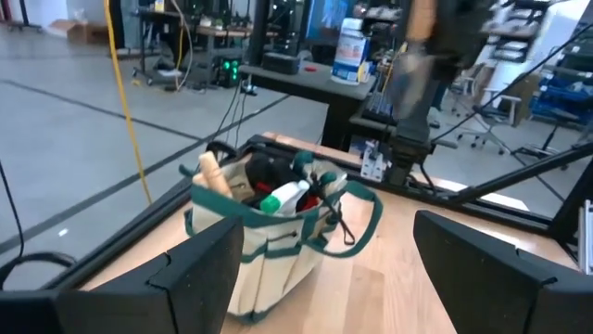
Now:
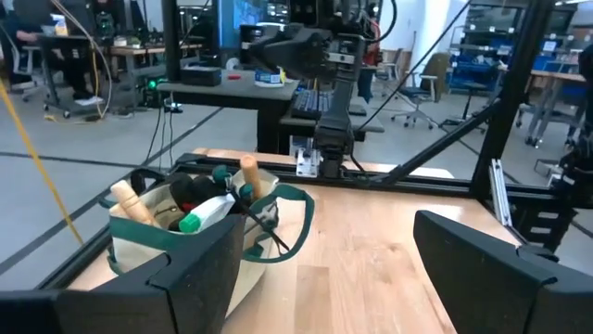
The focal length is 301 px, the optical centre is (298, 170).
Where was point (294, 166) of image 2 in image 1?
[359, 166]
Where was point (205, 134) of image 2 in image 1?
[269, 118]
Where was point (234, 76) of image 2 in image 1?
[311, 68]
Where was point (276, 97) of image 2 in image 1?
[350, 95]
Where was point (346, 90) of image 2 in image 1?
[429, 98]
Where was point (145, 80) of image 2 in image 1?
[221, 60]
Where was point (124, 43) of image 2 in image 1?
[209, 23]
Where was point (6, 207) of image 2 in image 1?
[91, 155]
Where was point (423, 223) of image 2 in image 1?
on the gripper
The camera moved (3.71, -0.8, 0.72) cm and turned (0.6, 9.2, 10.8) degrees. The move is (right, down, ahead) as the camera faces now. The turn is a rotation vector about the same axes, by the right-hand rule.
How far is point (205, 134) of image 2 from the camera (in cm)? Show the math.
Same point in image 1: (269, 118)
Lens distortion: small
Without the rotation = (269, 118) rotated by (-0.6, -9.2, -10.8) degrees = (210, 131)
Parallax in x = 210 - 205 = 5 px, too small to triangulate
Depth by eye ≈ 343.4 cm
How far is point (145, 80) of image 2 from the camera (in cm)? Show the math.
Same point in image 1: (221, 60)
Lens distortion: small
Without the rotation = (221, 60) rotated by (-0.6, -9.2, -10.8) degrees = (147, 79)
Parallax in x = 147 - 145 = 2 px, too small to triangulate
Depth by eye ≈ 447.9 cm
